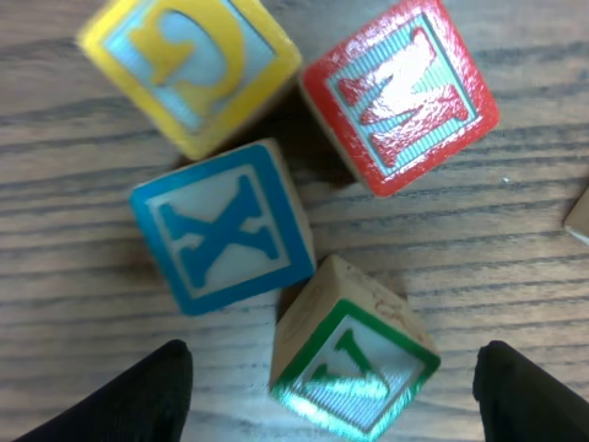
Q1. For the hand to aim right at the blue block at pixel column 219, row 210, up or down according to its camera?
A1. up

Q2. How much should the claw move across and up or down to aim at the pale wooden block at pixel column 355, row 360?
A2. right: 0.007 metres, up: 0.005 metres

Q3. Which way, and how far, should the hand shift sideways to be centered on the blue block at pixel column 219, row 210?
A3. left: 0.021 metres

Q4. The blue block at pixel column 219, row 210 is how far from the camera?
A4. approximately 0.079 metres

